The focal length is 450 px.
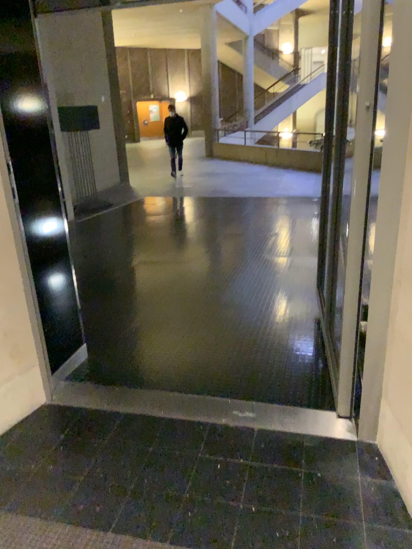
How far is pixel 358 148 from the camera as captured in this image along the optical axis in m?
1.53

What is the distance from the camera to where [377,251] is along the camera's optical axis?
5.08ft

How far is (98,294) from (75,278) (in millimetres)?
642

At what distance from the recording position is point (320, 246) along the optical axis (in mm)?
2453

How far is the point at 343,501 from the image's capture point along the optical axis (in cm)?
154

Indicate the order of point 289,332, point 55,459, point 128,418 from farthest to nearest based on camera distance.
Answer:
1. point 289,332
2. point 128,418
3. point 55,459

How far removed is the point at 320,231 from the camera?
2426 millimetres

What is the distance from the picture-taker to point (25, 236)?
1.99 m

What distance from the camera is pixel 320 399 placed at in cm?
210

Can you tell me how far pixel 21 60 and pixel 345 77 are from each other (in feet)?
4.73

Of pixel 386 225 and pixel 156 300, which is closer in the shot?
pixel 386 225

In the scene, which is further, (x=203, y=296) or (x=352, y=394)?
(x=203, y=296)

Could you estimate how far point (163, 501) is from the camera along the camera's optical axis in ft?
5.16

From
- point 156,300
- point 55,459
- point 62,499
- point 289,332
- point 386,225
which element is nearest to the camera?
point 386,225

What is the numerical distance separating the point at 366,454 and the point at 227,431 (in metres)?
0.55

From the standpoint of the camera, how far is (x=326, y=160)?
227 centimetres

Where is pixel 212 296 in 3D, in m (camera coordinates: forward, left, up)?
(3.32, -0.05, -0.20)

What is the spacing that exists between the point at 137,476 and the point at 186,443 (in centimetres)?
24

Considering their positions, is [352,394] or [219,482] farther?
[352,394]

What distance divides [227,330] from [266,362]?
1.47 ft

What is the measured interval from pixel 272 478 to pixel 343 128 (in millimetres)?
1590

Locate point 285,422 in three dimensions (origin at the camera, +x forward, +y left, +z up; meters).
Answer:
(1.94, -0.34, -0.66)

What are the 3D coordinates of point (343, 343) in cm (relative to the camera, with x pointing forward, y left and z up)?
(183, -56, -30)
